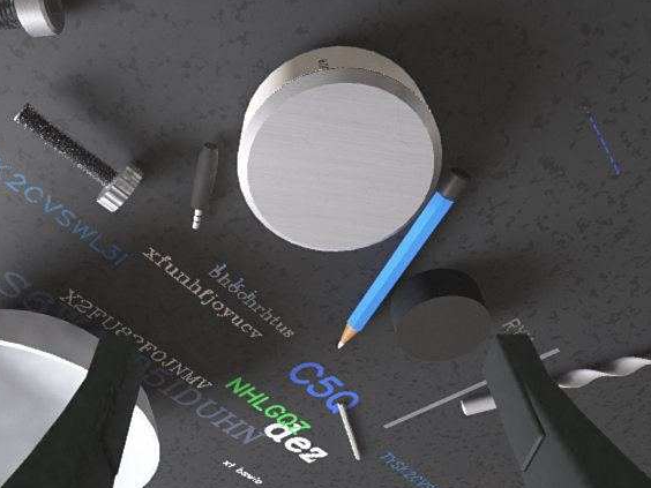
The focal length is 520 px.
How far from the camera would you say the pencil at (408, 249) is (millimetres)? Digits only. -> 274
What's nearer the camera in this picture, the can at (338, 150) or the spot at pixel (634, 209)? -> can at (338, 150)
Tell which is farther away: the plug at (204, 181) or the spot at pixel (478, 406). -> spot at pixel (478, 406)
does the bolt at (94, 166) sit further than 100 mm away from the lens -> yes
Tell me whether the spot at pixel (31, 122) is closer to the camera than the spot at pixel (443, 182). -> yes
